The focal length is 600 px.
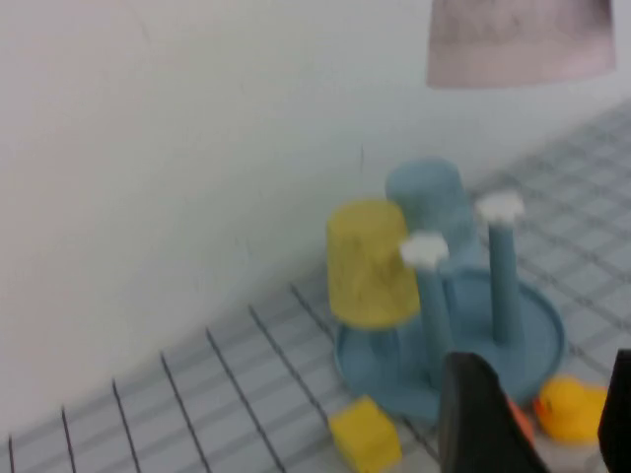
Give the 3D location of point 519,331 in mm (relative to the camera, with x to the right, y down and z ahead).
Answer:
(162, 71, 486)

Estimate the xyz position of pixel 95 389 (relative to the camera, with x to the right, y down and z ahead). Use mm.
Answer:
(-201, 133, 548)

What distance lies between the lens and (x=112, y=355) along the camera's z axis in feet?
1.803

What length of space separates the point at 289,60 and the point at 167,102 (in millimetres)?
113

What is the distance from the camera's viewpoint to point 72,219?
48.0 centimetres

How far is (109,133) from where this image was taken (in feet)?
1.535

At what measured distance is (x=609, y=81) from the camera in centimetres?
77.5

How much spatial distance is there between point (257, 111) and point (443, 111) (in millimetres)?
220

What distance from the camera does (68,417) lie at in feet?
1.724

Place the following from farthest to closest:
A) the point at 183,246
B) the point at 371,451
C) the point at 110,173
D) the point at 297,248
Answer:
the point at 297,248
the point at 183,246
the point at 110,173
the point at 371,451

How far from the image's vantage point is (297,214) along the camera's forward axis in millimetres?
594

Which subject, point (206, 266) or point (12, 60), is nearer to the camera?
point (12, 60)

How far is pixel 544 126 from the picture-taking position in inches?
29.09

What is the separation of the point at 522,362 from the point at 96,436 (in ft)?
1.148

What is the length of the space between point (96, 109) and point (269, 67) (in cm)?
14.7

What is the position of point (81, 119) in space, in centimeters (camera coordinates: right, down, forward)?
(-17.7, -9.3, 45.3)

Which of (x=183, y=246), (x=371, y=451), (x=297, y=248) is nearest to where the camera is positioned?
(x=371, y=451)

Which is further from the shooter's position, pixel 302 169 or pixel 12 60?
pixel 302 169

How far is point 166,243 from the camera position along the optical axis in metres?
0.533

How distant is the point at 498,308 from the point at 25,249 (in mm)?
372

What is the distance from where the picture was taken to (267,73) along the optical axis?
1.685ft

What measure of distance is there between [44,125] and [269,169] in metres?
0.193

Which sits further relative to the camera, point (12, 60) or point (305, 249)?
point (305, 249)
